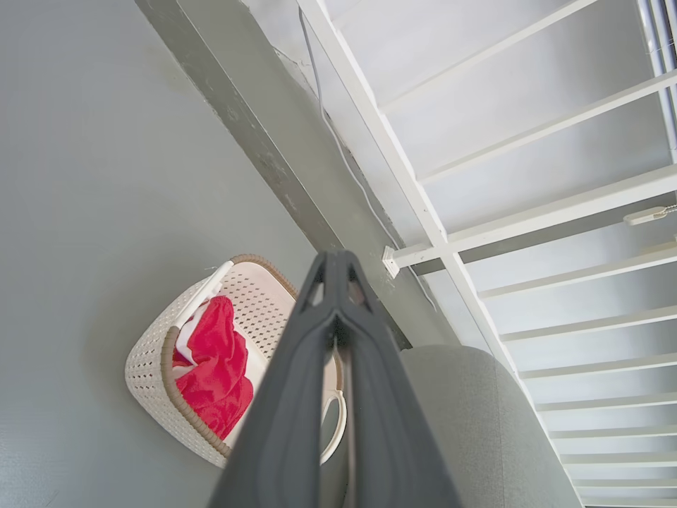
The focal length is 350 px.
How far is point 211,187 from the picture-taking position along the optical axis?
641 millimetres

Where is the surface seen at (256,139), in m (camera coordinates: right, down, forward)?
(-0.174, -0.244, 0.717)

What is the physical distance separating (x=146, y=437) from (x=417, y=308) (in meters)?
0.856

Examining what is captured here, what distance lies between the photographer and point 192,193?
1.972ft

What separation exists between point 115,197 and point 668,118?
39.04 inches

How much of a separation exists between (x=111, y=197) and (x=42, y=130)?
0.386 feet

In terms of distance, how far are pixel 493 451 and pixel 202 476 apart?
1.501 feet

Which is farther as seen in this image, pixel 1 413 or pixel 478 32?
pixel 478 32

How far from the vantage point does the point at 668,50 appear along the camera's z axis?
0.568 meters

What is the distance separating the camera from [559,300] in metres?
1.058

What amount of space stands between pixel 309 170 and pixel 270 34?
371 millimetres

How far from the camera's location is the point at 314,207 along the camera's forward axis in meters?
0.788

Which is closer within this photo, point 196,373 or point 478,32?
point 196,373

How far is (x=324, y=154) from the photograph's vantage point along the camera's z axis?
89.4 cm

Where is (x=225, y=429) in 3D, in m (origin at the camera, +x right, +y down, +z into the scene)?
(-0.144, 0.223, 0.436)

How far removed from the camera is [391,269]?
100.6 cm

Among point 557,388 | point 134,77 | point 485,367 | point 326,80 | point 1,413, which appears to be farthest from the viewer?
point 557,388

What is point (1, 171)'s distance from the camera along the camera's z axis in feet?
1.225

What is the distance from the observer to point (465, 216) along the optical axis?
41.18 inches

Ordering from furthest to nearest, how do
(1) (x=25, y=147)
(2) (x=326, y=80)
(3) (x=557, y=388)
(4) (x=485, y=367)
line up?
(3) (x=557, y=388) > (2) (x=326, y=80) > (4) (x=485, y=367) > (1) (x=25, y=147)

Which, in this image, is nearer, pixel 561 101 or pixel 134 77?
pixel 134 77

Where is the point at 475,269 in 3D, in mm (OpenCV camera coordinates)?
(460, 52, 1184)

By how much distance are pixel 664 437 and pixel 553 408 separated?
1.148 ft
